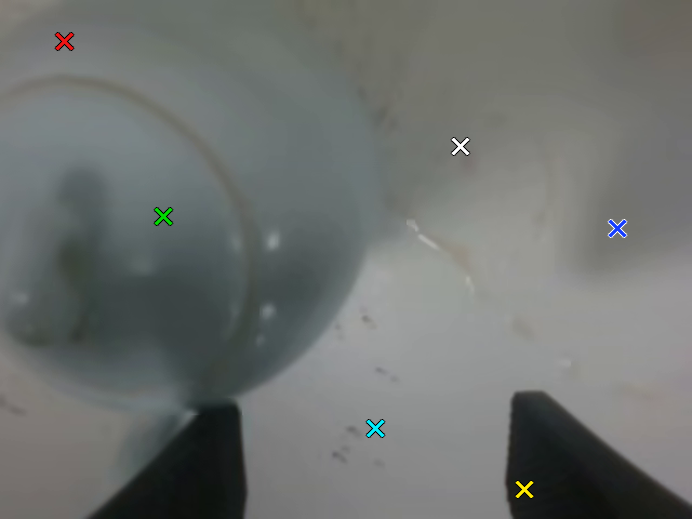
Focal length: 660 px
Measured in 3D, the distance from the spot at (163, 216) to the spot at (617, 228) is 11.0cm.
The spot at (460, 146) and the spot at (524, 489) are 7.5cm apart.
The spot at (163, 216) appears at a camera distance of 16.9cm.
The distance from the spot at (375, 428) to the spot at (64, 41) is 12.9cm.
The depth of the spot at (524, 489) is 11.6cm.
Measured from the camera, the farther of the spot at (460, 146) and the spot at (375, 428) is the spot at (375, 428).
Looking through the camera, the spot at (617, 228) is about 15.1cm away.
